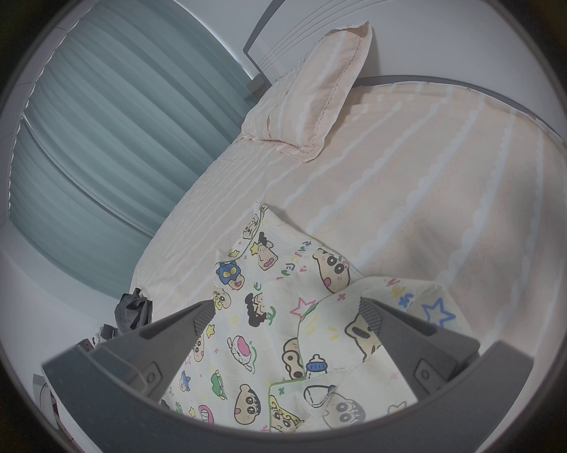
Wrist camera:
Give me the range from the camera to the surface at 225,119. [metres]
About 1.108 metres
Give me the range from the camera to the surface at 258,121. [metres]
About 0.497 metres
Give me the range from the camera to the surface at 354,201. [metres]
About 0.191 metres
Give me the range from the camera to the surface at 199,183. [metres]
About 0.850 metres
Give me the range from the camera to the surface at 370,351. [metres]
About 0.087 metres
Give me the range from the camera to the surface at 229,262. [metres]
About 0.246 metres
